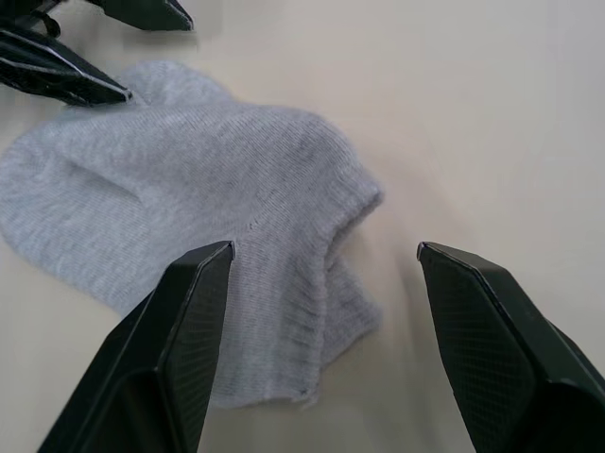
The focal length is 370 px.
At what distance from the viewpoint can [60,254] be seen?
12.9 cm

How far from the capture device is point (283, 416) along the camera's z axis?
0.326 feet

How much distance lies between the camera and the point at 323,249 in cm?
9.2

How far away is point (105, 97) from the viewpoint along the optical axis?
0.500ft

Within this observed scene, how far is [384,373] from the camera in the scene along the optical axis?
0.097m

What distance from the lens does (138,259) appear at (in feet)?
0.385

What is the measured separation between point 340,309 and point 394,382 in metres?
0.023

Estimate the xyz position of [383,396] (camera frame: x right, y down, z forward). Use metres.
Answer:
(0.021, 0.045, 0.095)

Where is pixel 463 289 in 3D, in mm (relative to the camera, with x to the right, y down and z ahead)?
(32, 13, 74)

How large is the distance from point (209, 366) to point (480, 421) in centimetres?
5.3

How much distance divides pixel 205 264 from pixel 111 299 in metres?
0.060

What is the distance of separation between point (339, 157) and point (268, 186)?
0.023 m

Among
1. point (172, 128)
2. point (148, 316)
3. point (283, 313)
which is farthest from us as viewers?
point (172, 128)

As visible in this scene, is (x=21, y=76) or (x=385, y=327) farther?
(x=21, y=76)

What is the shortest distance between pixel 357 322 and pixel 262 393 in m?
0.033

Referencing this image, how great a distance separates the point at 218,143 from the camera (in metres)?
0.120

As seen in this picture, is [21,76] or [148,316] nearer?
[148,316]

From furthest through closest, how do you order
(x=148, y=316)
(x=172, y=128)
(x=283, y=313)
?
(x=172, y=128), (x=283, y=313), (x=148, y=316)

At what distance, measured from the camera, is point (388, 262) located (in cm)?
10.8

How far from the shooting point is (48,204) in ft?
0.438

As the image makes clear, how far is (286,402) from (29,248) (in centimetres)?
10.8

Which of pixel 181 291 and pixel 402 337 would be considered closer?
pixel 181 291

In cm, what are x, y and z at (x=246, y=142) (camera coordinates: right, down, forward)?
(-1.7, -2.4, 11.3)
